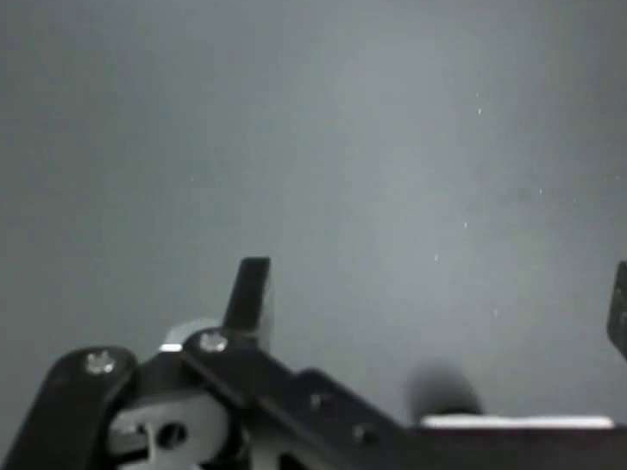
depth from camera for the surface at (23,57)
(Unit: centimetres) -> 49.0 centimetres.
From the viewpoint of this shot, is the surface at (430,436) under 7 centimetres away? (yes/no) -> No.
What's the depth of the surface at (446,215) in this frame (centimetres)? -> 52.2 centimetres.
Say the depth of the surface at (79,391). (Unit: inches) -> 4.0 inches.
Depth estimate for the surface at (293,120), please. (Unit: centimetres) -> 49.8 centimetres.
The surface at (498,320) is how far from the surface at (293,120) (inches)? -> 9.9 inches.
